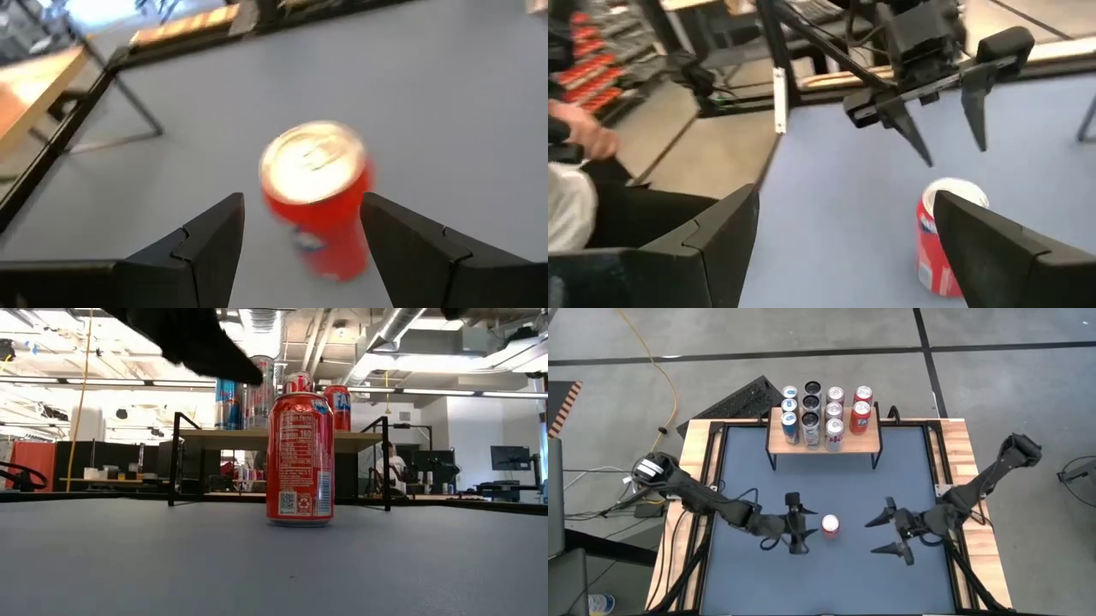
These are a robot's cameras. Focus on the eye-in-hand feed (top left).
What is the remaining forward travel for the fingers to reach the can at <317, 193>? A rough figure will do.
26 mm
